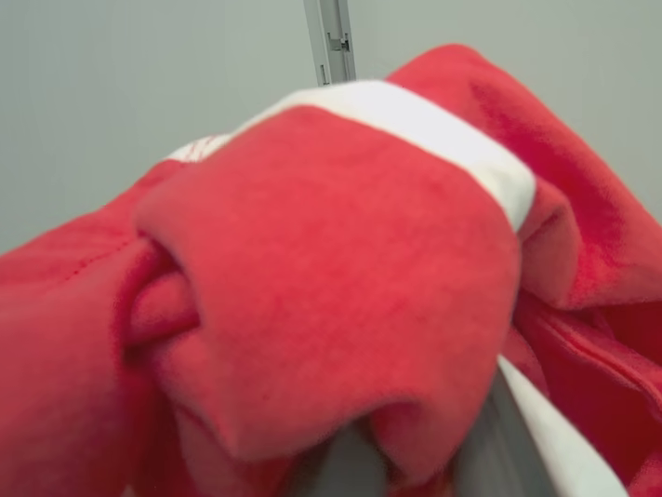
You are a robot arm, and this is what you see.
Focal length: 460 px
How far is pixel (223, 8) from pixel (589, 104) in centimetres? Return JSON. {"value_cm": 58.5}
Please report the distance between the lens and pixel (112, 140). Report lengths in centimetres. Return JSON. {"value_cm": 78.1}
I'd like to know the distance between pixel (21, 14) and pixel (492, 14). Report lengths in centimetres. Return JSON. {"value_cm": 65.6}
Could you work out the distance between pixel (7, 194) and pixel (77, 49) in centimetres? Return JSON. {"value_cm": 23.5}
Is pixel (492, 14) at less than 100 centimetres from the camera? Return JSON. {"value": true}
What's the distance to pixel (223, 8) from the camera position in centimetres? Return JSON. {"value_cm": 74.7}
